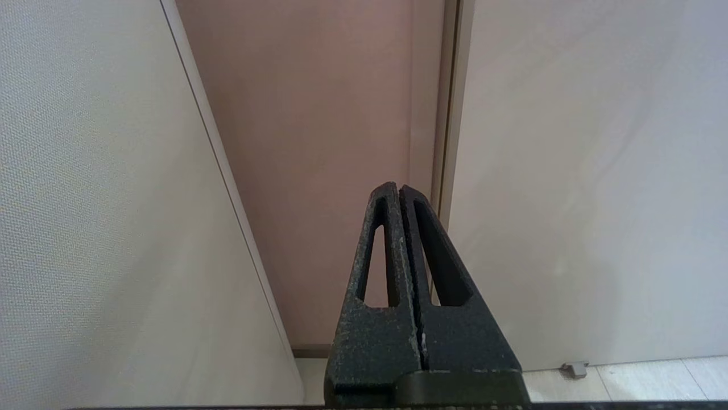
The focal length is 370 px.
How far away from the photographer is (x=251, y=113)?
0.607 m

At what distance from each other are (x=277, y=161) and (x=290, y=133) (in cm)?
6.1

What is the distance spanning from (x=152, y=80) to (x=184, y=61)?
8.4cm

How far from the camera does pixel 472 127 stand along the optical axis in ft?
1.666

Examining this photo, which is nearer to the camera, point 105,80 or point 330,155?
point 105,80

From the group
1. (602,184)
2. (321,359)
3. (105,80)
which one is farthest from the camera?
(321,359)

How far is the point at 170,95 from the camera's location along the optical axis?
43.2cm

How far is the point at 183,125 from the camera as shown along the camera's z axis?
17.90 inches

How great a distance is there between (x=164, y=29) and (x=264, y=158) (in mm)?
261

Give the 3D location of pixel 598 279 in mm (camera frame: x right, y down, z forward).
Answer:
(416, 119, 654)

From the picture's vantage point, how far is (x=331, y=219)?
730mm

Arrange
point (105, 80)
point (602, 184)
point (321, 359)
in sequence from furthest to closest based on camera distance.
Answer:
point (321, 359) → point (602, 184) → point (105, 80)

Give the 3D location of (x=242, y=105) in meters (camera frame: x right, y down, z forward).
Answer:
(-0.200, -0.176, 0.601)

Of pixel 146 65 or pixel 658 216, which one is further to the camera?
pixel 658 216

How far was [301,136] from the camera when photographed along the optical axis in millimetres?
627

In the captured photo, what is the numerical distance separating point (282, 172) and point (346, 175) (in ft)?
0.378

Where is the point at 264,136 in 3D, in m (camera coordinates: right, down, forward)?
(-0.172, -0.131, 0.630)

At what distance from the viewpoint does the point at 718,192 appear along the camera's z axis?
1.776 feet

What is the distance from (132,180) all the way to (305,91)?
0.306m

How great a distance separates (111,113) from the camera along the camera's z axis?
1.106 feet

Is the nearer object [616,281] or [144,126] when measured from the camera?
[144,126]

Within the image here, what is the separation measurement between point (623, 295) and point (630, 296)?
1.4cm

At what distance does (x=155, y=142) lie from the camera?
0.399 meters
